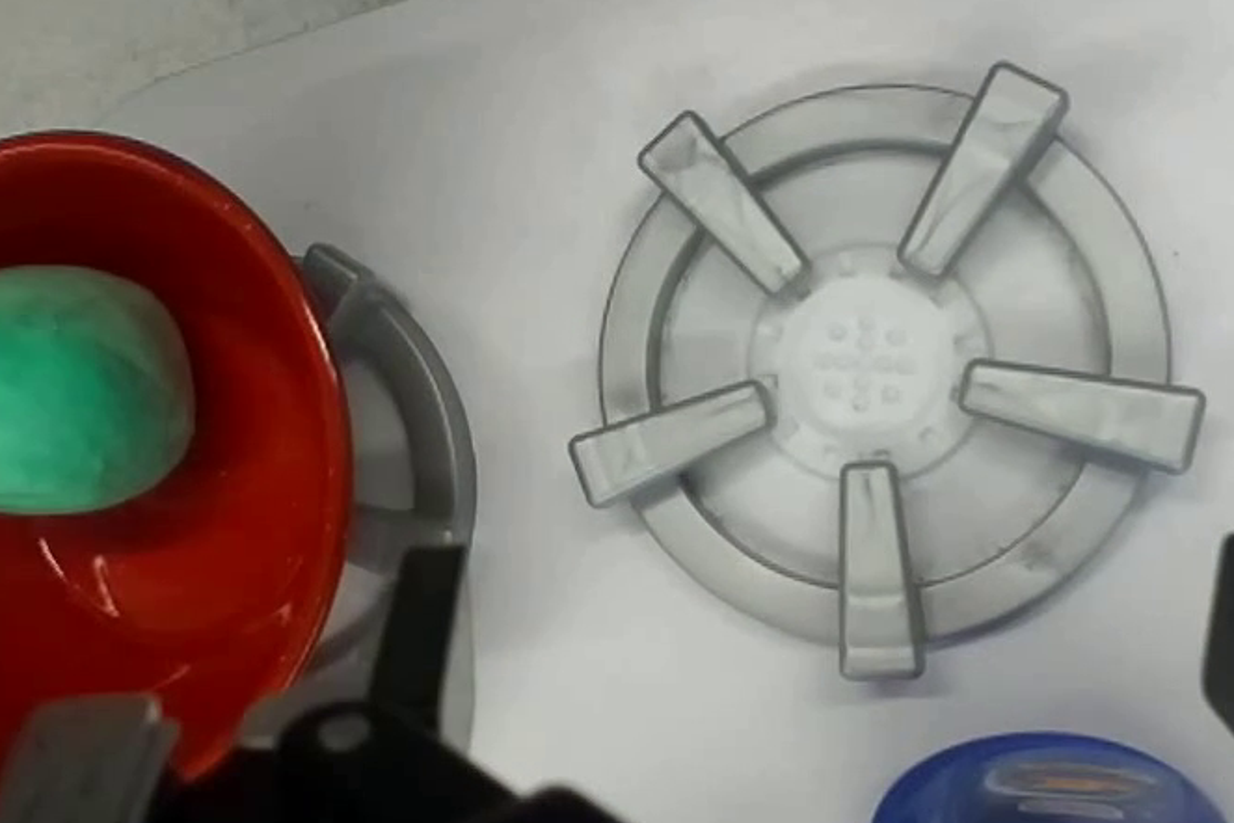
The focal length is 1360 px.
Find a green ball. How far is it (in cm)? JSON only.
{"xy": [43, 362], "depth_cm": 31.4}
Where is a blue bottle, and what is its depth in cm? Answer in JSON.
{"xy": [1035, 814], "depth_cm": 24.1}
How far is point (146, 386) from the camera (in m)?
0.329
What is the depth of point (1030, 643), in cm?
30.8
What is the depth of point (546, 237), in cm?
35.0
